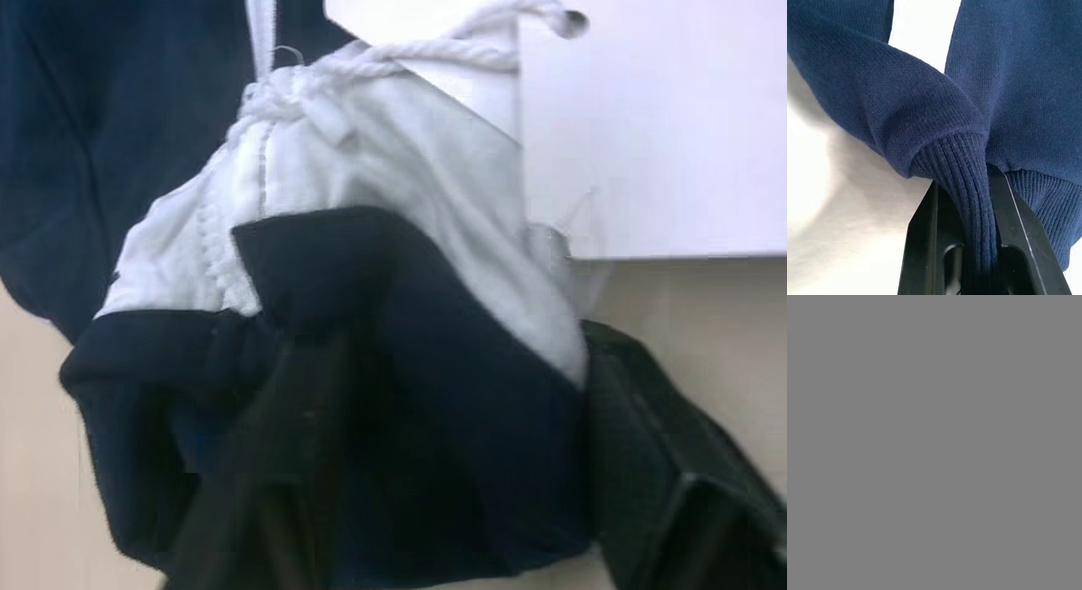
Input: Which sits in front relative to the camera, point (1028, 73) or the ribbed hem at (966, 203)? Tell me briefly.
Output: It's the ribbed hem at (966, 203).
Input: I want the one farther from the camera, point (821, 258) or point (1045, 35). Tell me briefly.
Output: Point (1045, 35) sits farther back.
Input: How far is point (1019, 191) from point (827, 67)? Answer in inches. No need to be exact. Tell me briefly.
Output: 3 in or so.
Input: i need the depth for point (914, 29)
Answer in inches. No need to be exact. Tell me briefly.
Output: Depth: 4 in.
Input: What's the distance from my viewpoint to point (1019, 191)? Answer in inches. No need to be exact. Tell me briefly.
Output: I'd estimate 4 in.
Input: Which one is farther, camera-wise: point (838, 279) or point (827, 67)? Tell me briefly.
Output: Point (838, 279).
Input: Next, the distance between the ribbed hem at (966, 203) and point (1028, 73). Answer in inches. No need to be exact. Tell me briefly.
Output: The distance is about 3 in.
